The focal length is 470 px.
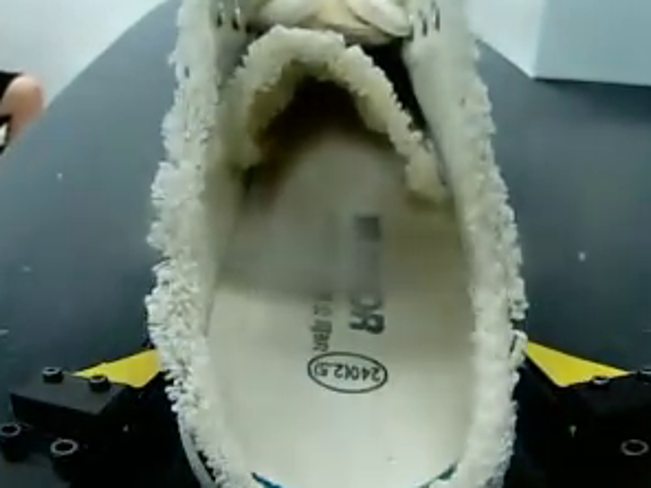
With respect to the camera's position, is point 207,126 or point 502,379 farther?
point 207,126

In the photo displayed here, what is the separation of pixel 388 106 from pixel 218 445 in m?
0.091

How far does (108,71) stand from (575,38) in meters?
0.371

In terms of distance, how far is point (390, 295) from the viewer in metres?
0.119

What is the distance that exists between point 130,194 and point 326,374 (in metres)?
0.142

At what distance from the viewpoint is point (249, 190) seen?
14.5 cm

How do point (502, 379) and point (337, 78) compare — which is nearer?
point (502, 379)

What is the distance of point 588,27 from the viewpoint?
0.929 ft

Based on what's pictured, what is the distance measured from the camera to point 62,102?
286 mm

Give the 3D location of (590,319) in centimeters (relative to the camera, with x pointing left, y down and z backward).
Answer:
(-9.0, 2.9, -13.9)

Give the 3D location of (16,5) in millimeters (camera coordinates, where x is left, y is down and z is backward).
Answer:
(1171, -828, -1272)

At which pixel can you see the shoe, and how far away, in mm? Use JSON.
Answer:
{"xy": [333, 214], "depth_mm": 142}

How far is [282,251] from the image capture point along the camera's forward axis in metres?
0.130

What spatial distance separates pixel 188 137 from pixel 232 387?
2.12 inches

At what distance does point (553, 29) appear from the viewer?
0.285 meters

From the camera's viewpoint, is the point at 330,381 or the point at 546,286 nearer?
the point at 330,381

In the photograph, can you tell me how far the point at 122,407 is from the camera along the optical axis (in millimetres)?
77

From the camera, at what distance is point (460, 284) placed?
0.391 ft
